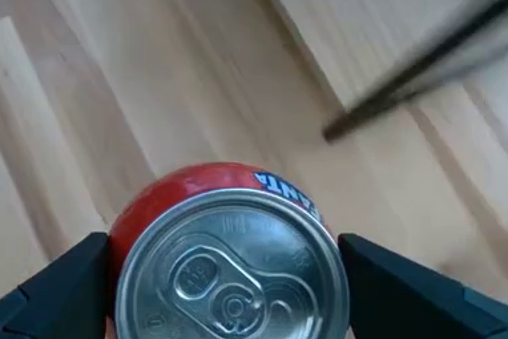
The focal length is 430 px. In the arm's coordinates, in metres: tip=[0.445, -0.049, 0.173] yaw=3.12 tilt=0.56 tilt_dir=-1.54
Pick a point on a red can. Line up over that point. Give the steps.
Red can: pixel (225, 290)
Spot straight below the gripper: (236, 251)
Offset right in the image ≈ -0.004 m
Offset up in the image ≈ -0.008 m
Image right, in the arm's axes = (cos(yaw), sin(yaw)) = (cos(3.12), sin(3.12)) = (-1.000, 0.022)
Image up, in the arm's axes = (-sin(yaw), cos(yaw)) = (-0.022, -1.000)
Move = offset right × image right + offset up × image up = -0.004 × (-1.000, 0.022) + (-0.008) × (-0.022, -1.000) = (0.004, 0.008) m
Target = tip + move = (0.445, -0.049) + (0.004, 0.008) = (0.449, -0.041) m
Distance to move = √(0.004² + 0.008²) = 0.009 m
Lined up before moving (within 0.02 m)? 0.009 < 0.02, so yes
